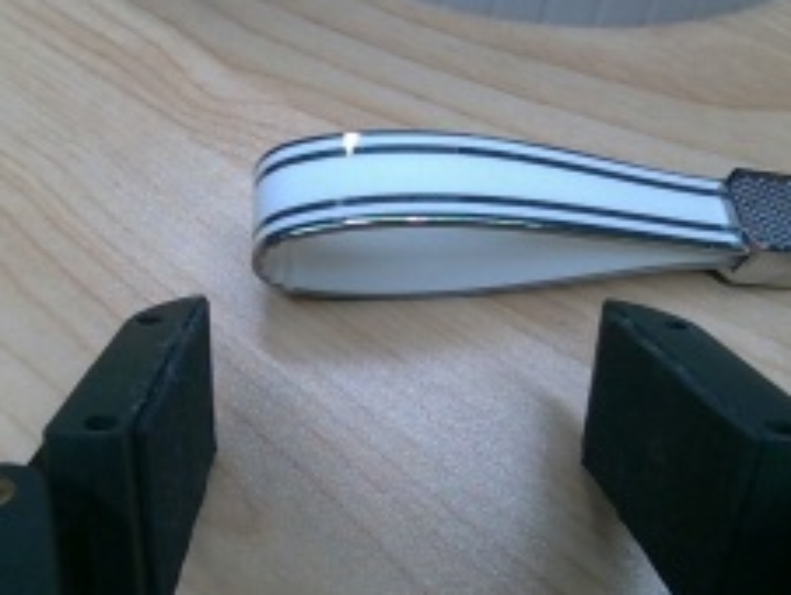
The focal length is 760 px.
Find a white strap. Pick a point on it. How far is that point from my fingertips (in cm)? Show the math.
Where the fingertips would meet: pixel (398, 376), depth: about 11.2 cm
White strap: pixel (397, 211), depth: about 10.3 cm
Ahead = object depth - fingertip depth = 10.3 - 11.2 = -0.9 cm
Right of the fingertips: about -0.1 cm
Down from the fingertips: about -2.3 cm
Distance = sqrt(ahead^2 + right^2 + down^2) = sqrt((-0.9)^2 + (-0.1)^2 + (-2.3)^2) = 2.5 cm
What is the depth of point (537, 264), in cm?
11.4
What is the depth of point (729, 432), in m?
0.068
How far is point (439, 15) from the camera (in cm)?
15.3
